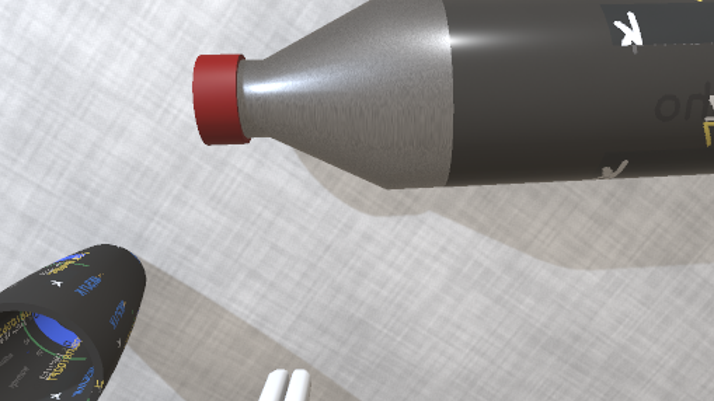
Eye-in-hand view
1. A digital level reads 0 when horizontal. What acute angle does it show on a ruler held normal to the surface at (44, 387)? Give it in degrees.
5 deg
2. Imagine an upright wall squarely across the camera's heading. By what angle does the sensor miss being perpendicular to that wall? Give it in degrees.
18 deg
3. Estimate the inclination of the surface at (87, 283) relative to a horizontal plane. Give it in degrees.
84 deg
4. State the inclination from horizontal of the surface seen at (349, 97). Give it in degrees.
28 deg
